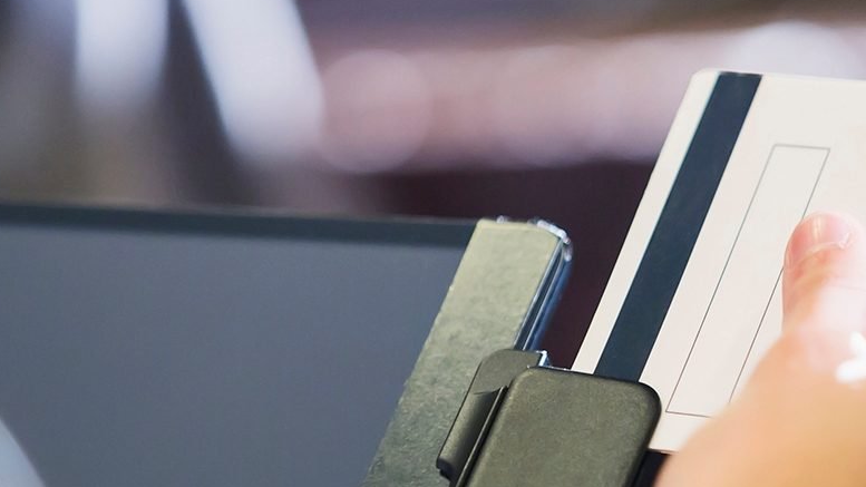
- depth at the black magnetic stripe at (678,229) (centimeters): 42
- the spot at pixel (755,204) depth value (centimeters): 42
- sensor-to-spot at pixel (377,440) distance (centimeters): 42
